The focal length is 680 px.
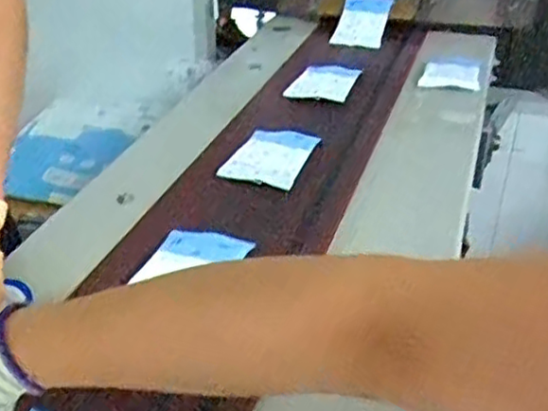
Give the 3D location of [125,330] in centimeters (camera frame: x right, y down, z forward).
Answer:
(-8.0, 6.7, 36.6)

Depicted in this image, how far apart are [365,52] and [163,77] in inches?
19.01

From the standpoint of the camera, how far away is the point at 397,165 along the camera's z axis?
1115mm

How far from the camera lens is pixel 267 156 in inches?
30.86

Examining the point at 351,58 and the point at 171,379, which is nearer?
the point at 171,379

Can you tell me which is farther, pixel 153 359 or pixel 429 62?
pixel 429 62

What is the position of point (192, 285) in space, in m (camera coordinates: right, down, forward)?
(-0.043, 0.042, 0.359)

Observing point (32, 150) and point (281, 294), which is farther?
point (32, 150)

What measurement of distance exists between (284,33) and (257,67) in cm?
11.9

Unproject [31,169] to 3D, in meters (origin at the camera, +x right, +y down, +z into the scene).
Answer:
(-0.441, -0.066, 1.221)

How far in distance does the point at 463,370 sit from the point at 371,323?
4.5cm

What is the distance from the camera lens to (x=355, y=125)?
959mm

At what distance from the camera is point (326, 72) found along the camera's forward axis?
3.307ft

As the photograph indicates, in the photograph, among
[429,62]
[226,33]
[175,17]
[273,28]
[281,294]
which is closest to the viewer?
[281,294]

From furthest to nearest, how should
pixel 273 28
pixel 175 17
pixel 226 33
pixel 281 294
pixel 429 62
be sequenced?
pixel 226 33 → pixel 175 17 → pixel 273 28 → pixel 429 62 → pixel 281 294

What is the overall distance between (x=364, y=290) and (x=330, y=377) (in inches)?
1.96

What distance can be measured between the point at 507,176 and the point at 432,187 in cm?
19.4

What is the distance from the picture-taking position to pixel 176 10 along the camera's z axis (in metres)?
1.401

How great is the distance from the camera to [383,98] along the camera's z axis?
1.036 metres

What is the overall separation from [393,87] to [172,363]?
740 mm

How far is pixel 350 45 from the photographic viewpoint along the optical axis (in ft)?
3.880

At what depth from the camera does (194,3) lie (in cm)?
137.0

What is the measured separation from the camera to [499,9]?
4.671 ft
